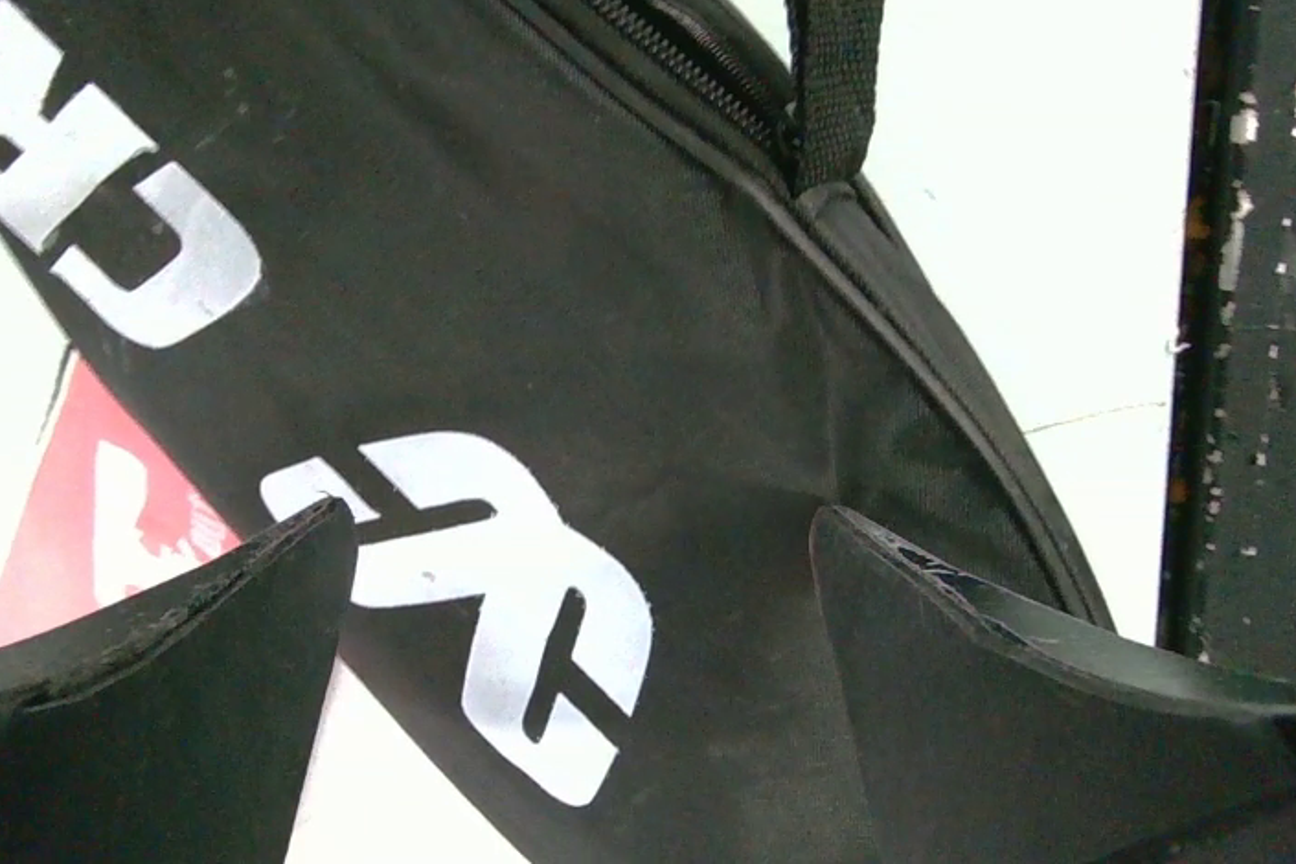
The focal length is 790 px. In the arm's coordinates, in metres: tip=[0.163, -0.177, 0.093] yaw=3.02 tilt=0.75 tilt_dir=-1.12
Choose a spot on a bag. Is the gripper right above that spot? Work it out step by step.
Bag: at (456, 243)
Where the gripper would land: (614, 491)
Offset right in the picture ≈ -0.029 m
Offset up in the picture ≈ 0.050 m
Picture right, in the arm's axes = (cos(yaw), sin(yaw)) = (cos(3.02), sin(3.02)) = (-0.993, 0.121)
Picture up, in the arm's axes = (-sin(yaw), cos(yaw)) = (-0.121, -0.993)
Move = offset right × picture right + offset up × picture up = -0.029 × (-0.993, 0.121) + 0.050 × (-0.121, -0.993) = (0.023, -0.053) m
New position = tip + move = (0.163, -0.177) + (0.023, -0.053) = (0.186, -0.230) m
Distance to move = √(0.023² + (-0.053)²) = 0.058 m
Lined up (within 0.02 m)? 0.058 ≥ 0.02, so no
